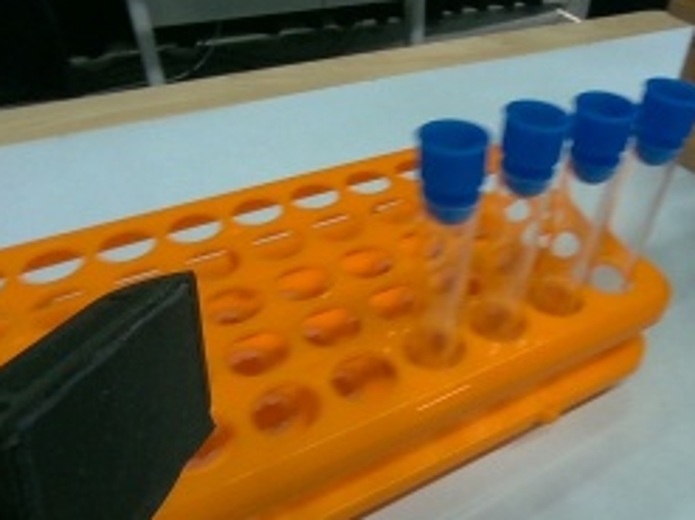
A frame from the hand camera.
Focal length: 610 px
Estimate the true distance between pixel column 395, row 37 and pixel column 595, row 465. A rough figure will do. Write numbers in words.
two hundred eighteen centimetres
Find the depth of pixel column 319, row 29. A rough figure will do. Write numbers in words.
two hundred twenty-four centimetres
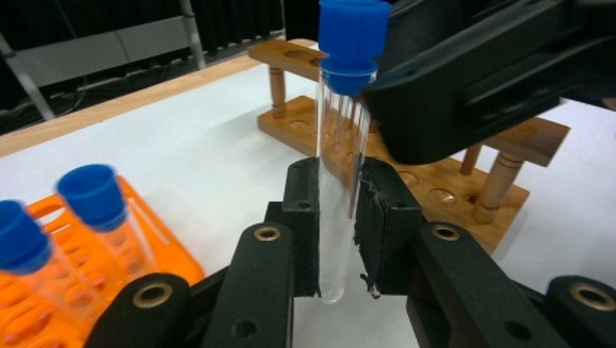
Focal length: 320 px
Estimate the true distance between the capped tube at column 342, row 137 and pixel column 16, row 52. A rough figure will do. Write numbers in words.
one hundred seventy-one centimetres
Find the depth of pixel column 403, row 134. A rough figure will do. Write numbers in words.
seven centimetres
